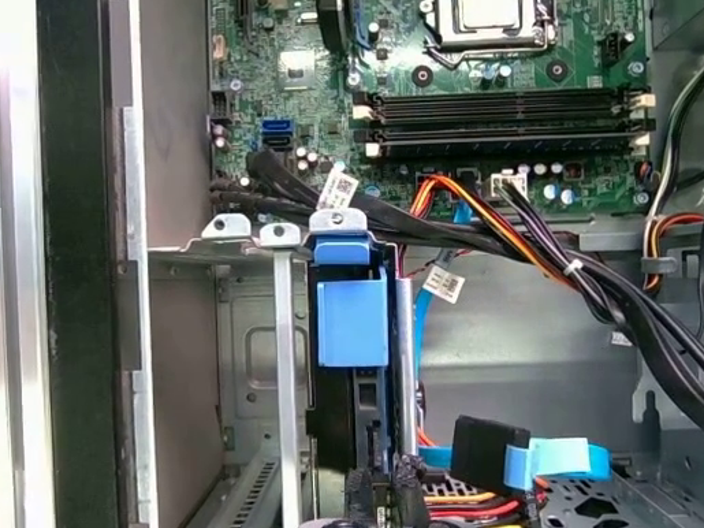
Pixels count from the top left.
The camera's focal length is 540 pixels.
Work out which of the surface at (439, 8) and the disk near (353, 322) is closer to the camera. The disk near (353, 322)
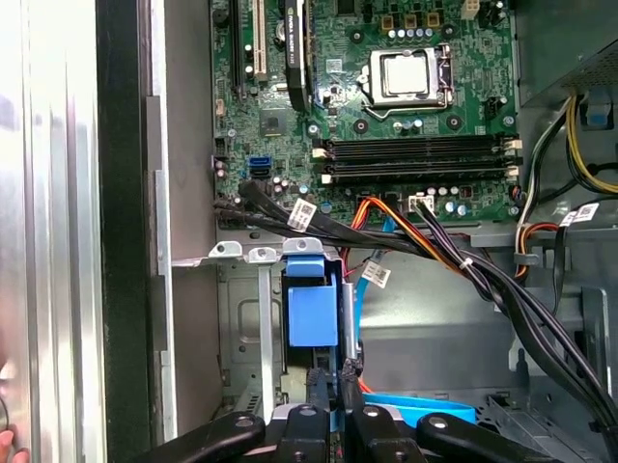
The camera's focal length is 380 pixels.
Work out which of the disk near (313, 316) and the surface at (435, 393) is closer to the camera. The disk near (313, 316)
